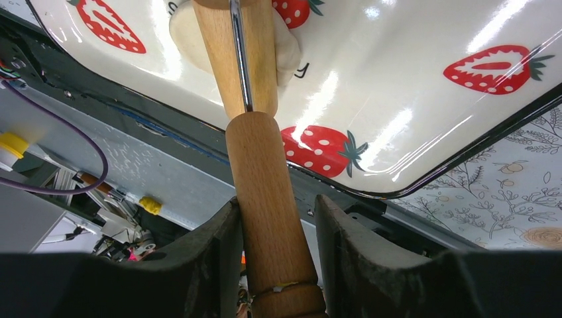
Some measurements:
How far from the camera would you say point (269, 218) is?
Point (269, 218) sits about 11.9 cm away.
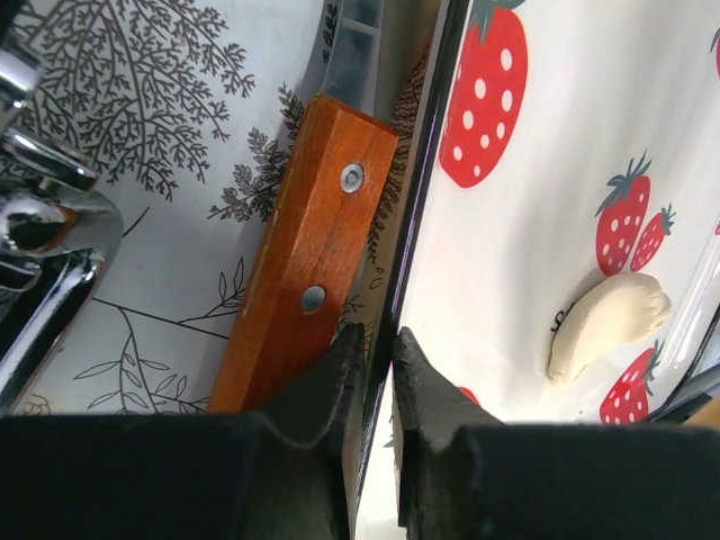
How far from the camera would you say point (549, 168) is?
Point (549, 168) sits about 18.2 cm away.
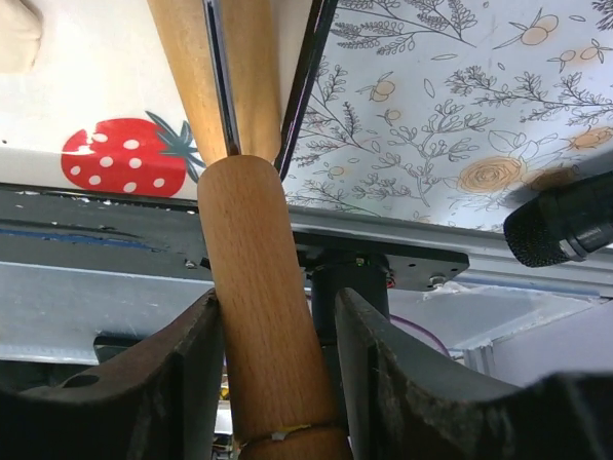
How far from the camera would you say point (562, 338) is?
Point (562, 338) sits about 54.5 cm away.
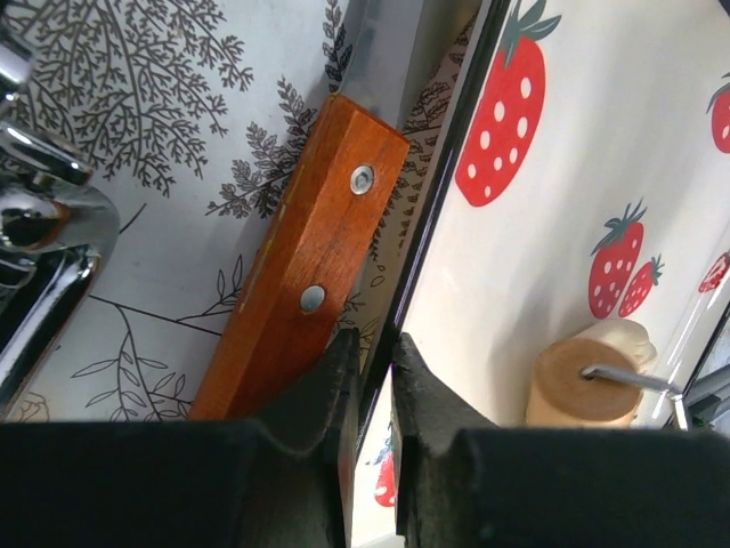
How far from the camera would you say point (718, 345) is?
Point (718, 345) sits about 45.0 cm away.
